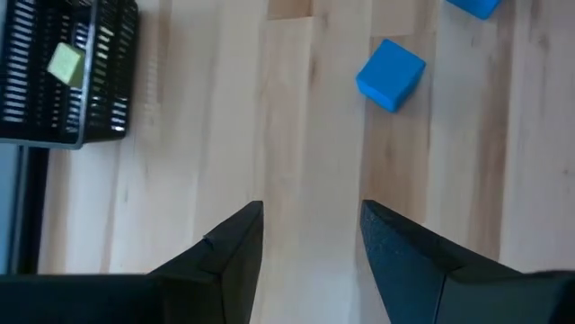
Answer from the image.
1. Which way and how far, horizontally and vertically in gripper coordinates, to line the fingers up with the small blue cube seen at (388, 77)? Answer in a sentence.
The in-plane displacement from the gripper axis to the small blue cube seen at (388, 77) amounts to 49 millimetres right and 45 millimetres up.
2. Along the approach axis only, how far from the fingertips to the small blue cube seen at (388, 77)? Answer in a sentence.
Along where the gripper points, the separation between its tips and the small blue cube seen at (388, 77) is 86 millimetres.
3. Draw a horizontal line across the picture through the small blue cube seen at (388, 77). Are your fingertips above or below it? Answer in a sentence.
In the picture, the fingertips are below the small blue cube seen at (388, 77).
